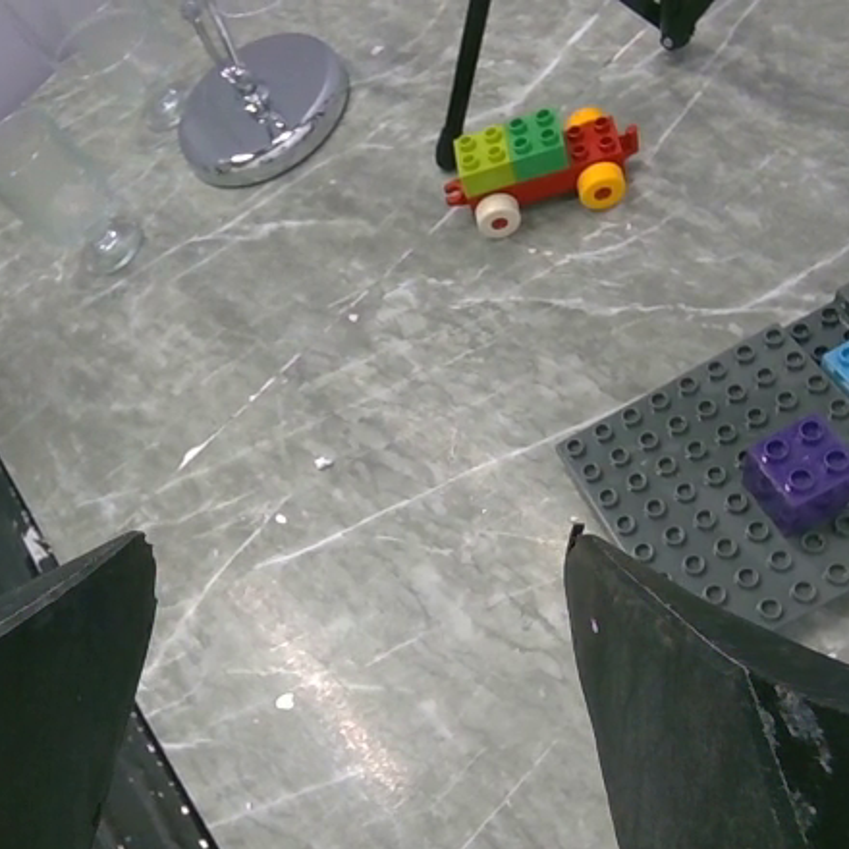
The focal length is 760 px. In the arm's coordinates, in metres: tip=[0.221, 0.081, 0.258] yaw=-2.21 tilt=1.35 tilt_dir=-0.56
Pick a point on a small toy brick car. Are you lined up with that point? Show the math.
Small toy brick car: at (521, 163)
Where the gripper would land if lowered vertically: (551, 719)
Error right in the image ≈ 0.018 m, after correcting for the viewing angle (in raw pixels, the point is left of the landing spot)
Error up in the image ≈ 0.308 m
Image right, in the arm's axes = (cos(yaw), sin(yaw)) = (cos(-2.21), sin(-2.21)) = (-0.597, -0.803)
Image up, in the arm's axes = (-sin(yaw), cos(yaw)) = (0.803, -0.597)
Move = error right × image right + error up × image up = 0.018 × (-0.597, -0.803) + 0.308 × (0.803, -0.597) = (0.237, -0.198) m
New position = tip + move = (0.221, 0.081) + (0.237, -0.198) = (0.458, -0.117) m
Distance to move = √(0.237² + (-0.198)²) = 0.309 m
Lined up (within 0.02 m)? 0.309 ≥ 0.02, so no
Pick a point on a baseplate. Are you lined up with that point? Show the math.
Baseplate: at (655, 467)
Where the gripper would land if lowered vertically: (551, 719)
Error right in the image ≈ 0.063 m
Error up in the image ≈ 0.113 m
Image right, in the arm's axes = (cos(yaw), sin(yaw)) = (cos(-2.21), sin(-2.21)) = (-0.597, -0.803)
Image up, in the arm's axes = (-sin(yaw), cos(yaw)) = (0.803, -0.597)
Move = error right × image right + error up × image up = 0.063 × (-0.597, -0.803) + 0.113 × (0.803, -0.597) = (0.053, -0.118) m
New position = tip + move = (0.221, 0.081) + (0.053, -0.118) = (0.274, -0.037) m
Distance to move = √(0.053² + (-0.118)²) = 0.129 m
Lined up (within 0.02 m)? 0.129 ≥ 0.02, so no
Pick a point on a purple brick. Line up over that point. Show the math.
Purple brick: at (801, 471)
Where the gripper would land if lowered vertically: (551, 719)
Error right in the image ≈ 0.118 m
Error up in the image ≈ 0.084 m
Image right, in the arm's axes = (cos(yaw), sin(yaw)) = (cos(-2.21), sin(-2.21)) = (-0.597, -0.803)
Image up, in the arm's axes = (-sin(yaw), cos(yaw)) = (0.803, -0.597)
Move = error right × image right + error up × image up = 0.118 × (-0.597, -0.803) + 0.084 × (0.803, -0.597) = (-0.003, -0.145) m
New position = tip + move = (0.221, 0.081) + (-0.003, -0.145) = (0.218, -0.064) m
Distance to move = √((-0.003)² + (-0.145)²) = 0.145 m
Lined up to begin with (within 0.02 m)? 0.145 ≥ 0.02, so no
